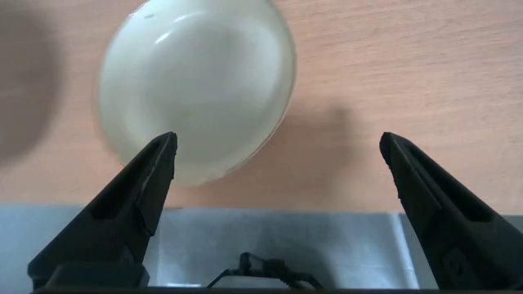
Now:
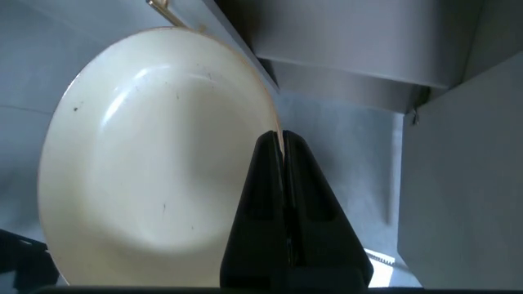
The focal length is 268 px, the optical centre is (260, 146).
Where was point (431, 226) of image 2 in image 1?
out of view
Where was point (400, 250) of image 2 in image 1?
out of view
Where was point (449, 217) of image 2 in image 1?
out of view
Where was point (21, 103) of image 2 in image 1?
out of view
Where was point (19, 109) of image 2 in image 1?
out of view
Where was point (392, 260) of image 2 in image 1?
out of view
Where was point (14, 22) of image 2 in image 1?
out of view
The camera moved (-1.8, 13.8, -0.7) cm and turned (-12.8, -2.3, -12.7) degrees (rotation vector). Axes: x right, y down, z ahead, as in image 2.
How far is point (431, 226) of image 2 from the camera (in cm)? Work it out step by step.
Match in image 1: out of view, so can't triangulate
Depth by eye ≈ 57.1 cm
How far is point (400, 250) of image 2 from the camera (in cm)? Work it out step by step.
Match in image 1: out of view, so can't triangulate
Depth by eye ≈ 77.1 cm
